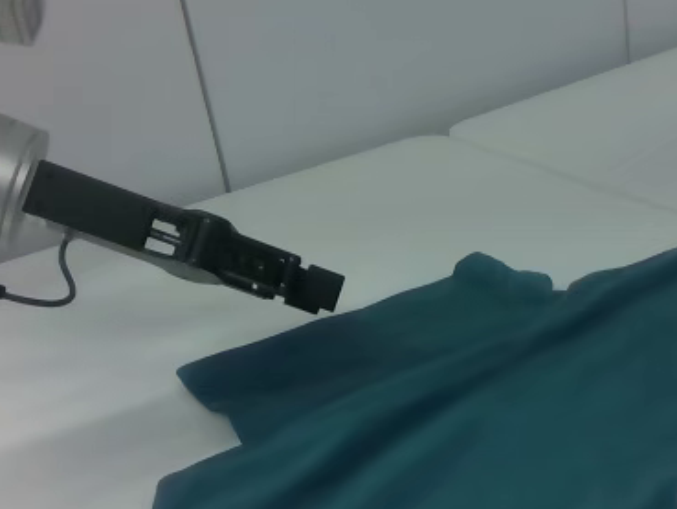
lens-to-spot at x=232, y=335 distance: 24.7 inches.
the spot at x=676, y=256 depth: 23.2 inches.
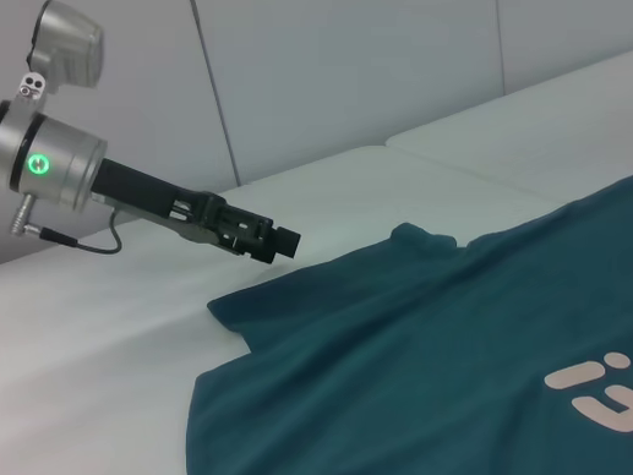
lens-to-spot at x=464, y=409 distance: 15.7 inches.
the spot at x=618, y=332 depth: 17.2 inches.
